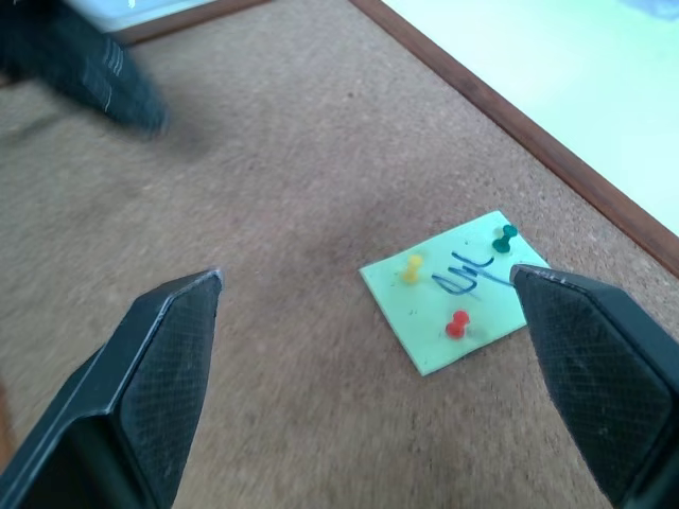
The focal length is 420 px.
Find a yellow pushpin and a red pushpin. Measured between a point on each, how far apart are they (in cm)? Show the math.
Yellow pushpin: at (412, 268), depth ≈ 18.3 cm
Red pushpin: at (457, 322), depth ≈ 16.9 cm
Offset in the image plane ≈ 2.7 cm
Depth offset = 18.3 - 16.9 = 1.4 cm
Distance = √(offset in the image plane² + depth offset²) = √(2.7² + 1.4²) = 3.0 cm
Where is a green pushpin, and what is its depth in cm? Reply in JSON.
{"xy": [503, 240], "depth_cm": 18.8}
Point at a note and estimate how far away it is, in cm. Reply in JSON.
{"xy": [455, 287], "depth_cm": 17.9}
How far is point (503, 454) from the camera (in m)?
0.14
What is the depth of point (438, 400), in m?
0.15
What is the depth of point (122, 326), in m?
0.07
